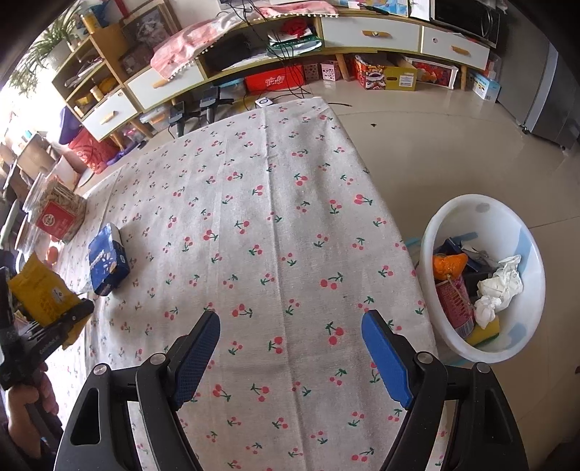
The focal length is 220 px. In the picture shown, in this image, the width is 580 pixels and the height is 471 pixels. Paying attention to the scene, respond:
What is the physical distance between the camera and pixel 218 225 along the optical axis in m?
0.22

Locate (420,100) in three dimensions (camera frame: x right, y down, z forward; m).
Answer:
(0.592, -0.714, 0.715)

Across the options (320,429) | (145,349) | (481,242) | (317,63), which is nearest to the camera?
(320,429)

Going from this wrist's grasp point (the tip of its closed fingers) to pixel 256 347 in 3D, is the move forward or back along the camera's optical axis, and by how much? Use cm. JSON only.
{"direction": "forward", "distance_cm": 3.7}

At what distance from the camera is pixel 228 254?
203mm

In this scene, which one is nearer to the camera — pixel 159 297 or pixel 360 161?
pixel 159 297

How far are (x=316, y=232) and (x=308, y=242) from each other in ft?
0.04

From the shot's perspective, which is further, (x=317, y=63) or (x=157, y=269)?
(x=317, y=63)

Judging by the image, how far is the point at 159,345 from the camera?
18.2 centimetres

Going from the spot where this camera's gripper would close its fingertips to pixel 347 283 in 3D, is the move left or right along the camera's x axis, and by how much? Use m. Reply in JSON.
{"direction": "right", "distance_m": 0.044}

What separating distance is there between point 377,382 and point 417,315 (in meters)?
0.06

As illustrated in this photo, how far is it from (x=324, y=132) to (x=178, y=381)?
0.952 feet

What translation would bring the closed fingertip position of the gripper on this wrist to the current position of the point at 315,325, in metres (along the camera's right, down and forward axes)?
(0.017, 0.018, 0.036)

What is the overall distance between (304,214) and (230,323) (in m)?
0.12

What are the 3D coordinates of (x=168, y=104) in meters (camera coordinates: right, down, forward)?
(-0.626, -0.765, 0.813)

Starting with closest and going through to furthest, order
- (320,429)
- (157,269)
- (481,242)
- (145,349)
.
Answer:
(320,429) → (145,349) → (157,269) → (481,242)

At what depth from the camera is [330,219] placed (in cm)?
20.1

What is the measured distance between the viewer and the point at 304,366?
15.4 cm

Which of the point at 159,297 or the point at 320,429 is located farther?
the point at 159,297

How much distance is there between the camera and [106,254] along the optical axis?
0.693 feet

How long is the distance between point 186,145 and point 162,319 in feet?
0.85

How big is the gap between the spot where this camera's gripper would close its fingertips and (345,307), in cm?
5.6

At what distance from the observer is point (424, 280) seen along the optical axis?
0.571 ft

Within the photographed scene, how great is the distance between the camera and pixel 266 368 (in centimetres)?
15.8

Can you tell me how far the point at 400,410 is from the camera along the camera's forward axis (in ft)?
0.42

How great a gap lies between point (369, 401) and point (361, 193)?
0.616 ft

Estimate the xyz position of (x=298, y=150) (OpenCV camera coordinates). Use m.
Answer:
(0.007, -0.122, 0.238)
